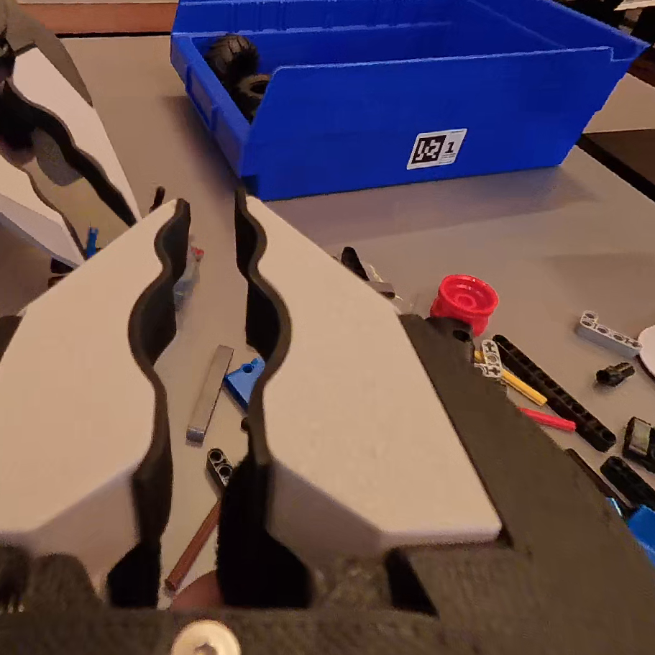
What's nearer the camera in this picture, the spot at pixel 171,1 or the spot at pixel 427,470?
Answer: The spot at pixel 427,470.
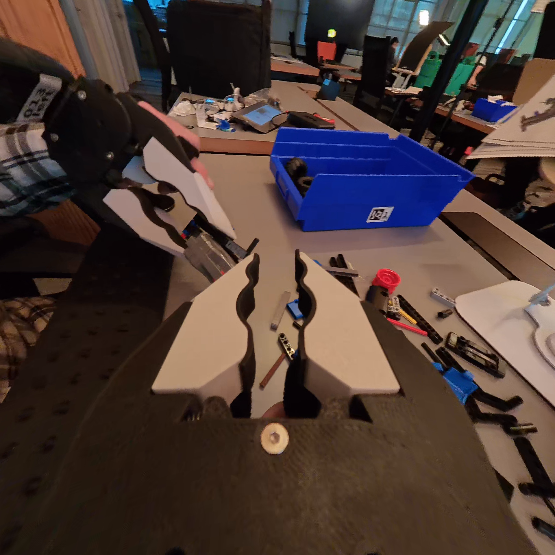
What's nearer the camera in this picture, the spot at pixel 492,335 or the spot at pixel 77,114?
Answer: The spot at pixel 77,114.
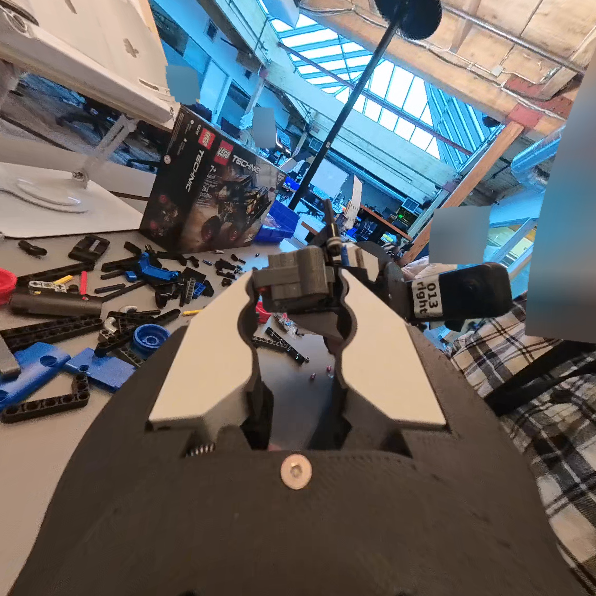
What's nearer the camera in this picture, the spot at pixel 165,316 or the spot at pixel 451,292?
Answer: The spot at pixel 451,292.
